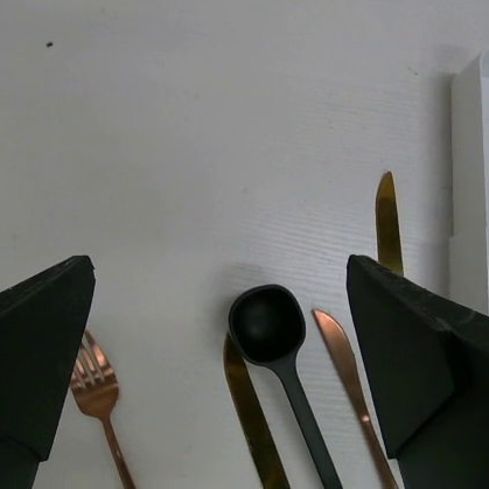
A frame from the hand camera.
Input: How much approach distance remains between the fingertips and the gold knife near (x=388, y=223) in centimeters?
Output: 11.8
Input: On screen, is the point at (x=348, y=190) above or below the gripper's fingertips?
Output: above
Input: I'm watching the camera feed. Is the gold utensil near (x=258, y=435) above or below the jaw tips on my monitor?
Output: below
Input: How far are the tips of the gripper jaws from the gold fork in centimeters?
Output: 17.4
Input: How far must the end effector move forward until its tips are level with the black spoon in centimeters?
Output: 4.8
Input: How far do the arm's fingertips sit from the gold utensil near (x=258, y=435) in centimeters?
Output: 18.1
